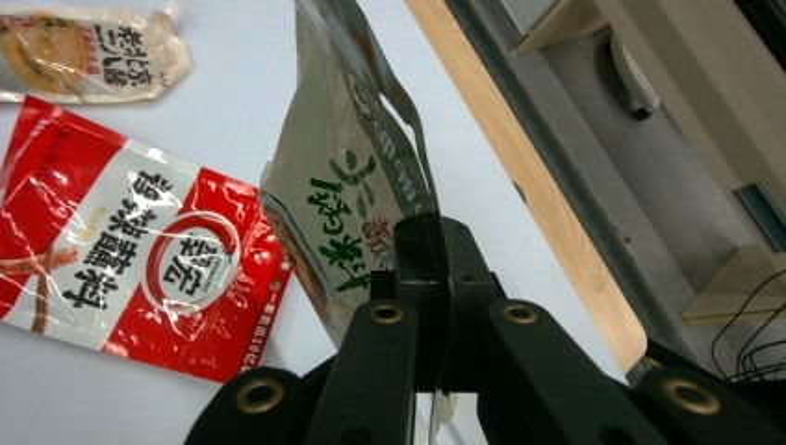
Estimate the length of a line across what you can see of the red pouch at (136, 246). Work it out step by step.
Actual size ≈ 15.4 cm
Edges: (103, 348), (167, 155)
Apparent size = √((167 − 103)² + (348 − 155)²) = 203 px
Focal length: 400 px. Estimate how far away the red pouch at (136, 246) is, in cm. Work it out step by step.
Depth = focal length × actual size ÷ apparent size = 400 × 15.4 ÷ 203 = 30.3 cm
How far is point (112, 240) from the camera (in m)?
0.293
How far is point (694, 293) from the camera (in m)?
1.476
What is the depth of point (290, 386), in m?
0.057
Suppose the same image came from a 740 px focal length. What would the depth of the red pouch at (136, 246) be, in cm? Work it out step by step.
Depth = focal length × actual size ÷ apparent size = 740 × 15.4 ÷ 203 = 56.1 cm
